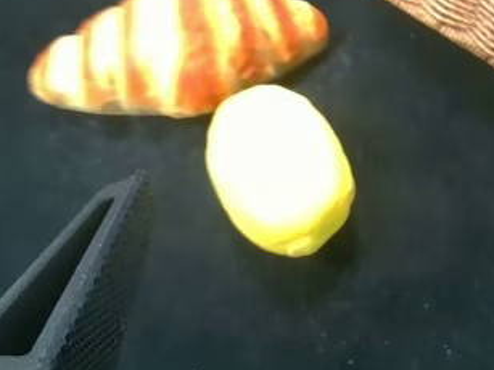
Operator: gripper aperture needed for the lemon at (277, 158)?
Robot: My estimate is 5.8 centimetres.
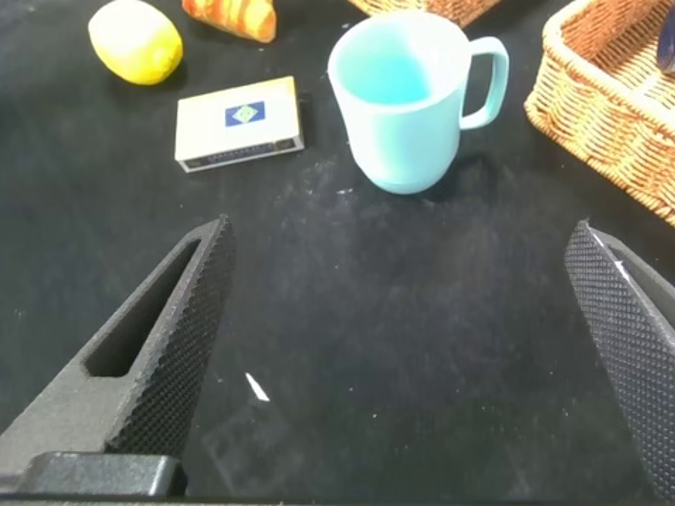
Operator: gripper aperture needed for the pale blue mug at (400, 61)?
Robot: My estimate is 9.0 centimetres.
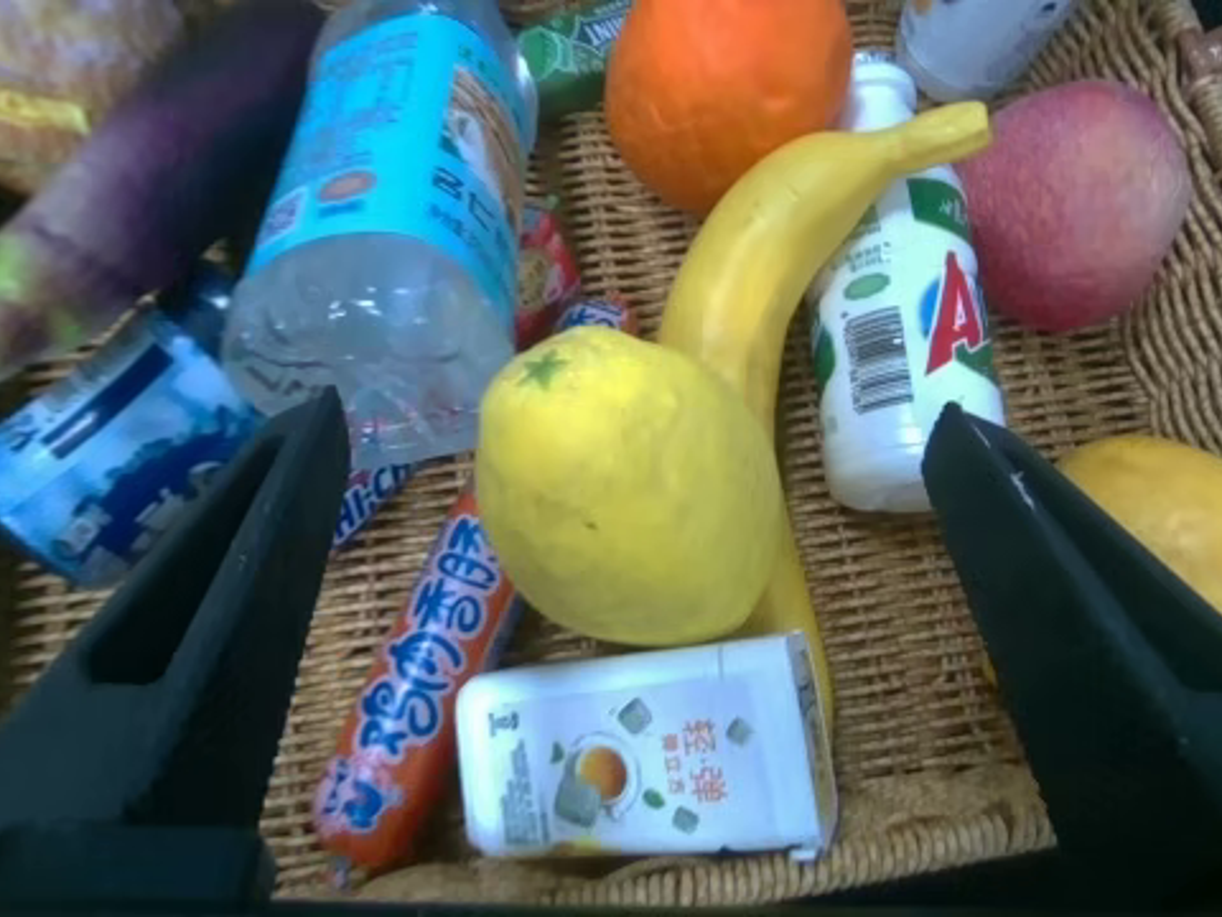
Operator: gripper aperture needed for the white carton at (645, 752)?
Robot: My estimate is 4.0 centimetres.
